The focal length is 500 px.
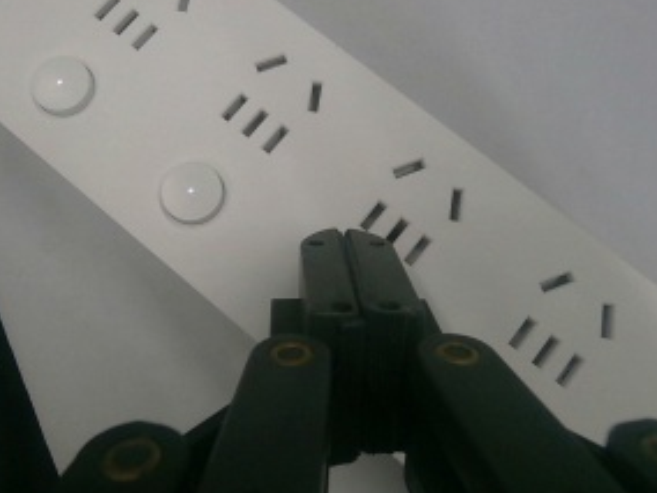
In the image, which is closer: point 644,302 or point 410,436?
point 410,436

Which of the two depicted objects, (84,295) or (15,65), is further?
(84,295)

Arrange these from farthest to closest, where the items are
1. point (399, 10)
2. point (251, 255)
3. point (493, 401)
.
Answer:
1. point (399, 10)
2. point (251, 255)
3. point (493, 401)

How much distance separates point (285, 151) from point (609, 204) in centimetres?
10.1

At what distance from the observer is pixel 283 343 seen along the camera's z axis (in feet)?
0.238

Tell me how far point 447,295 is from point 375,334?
0.046 metres

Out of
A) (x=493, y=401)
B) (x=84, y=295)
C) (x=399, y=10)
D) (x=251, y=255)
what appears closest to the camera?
(x=493, y=401)

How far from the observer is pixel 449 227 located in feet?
0.389

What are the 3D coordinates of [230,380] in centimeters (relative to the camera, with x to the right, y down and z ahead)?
(-2.8, 3.8, 13.9)

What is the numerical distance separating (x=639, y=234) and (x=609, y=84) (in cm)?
4.8

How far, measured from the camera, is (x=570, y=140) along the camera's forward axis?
0.159 m

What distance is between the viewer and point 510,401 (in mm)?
62

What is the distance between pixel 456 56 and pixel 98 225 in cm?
12.2

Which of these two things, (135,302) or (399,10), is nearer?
(135,302)

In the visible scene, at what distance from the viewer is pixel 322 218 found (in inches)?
4.61

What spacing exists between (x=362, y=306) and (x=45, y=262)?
0.110 meters

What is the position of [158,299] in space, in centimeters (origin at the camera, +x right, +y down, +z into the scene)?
(-4.9, 1.5, 14.1)

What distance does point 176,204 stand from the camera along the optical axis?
0.114m

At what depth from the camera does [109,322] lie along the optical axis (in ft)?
0.457

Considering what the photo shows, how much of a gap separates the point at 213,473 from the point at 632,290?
106 mm

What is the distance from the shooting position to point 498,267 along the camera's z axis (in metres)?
0.118

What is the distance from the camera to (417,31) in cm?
16.2

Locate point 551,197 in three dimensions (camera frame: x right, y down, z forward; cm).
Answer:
(6.6, -1.5, 15.5)
